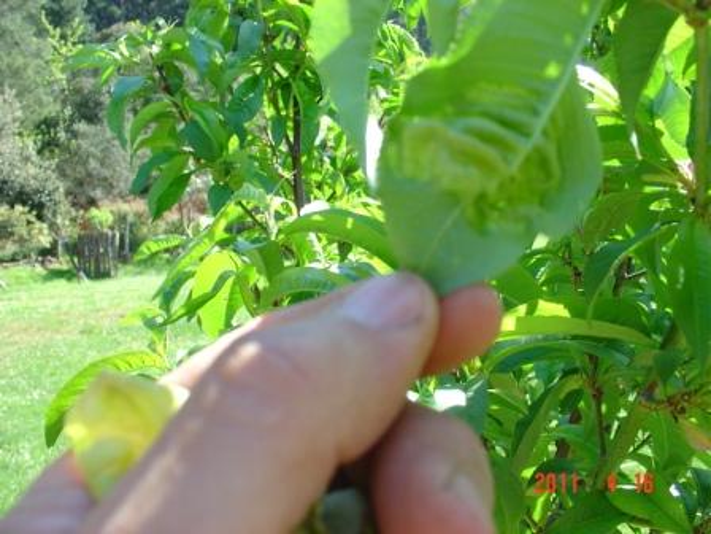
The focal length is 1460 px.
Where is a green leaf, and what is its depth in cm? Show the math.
Position in the image: (575, 329)
Endpoints: (505, 329), (656, 344)
Apparent span = √((656 - 505)² + (344 - 329)²) = 152 px
Real span ≈ 9.0 cm
Distance from the camera = focal length · real span / apparent span = 1460 · 9.0 / 152 = 86.4 cm
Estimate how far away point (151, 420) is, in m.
0.678
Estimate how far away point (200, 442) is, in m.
0.634
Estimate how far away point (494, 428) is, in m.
1.050
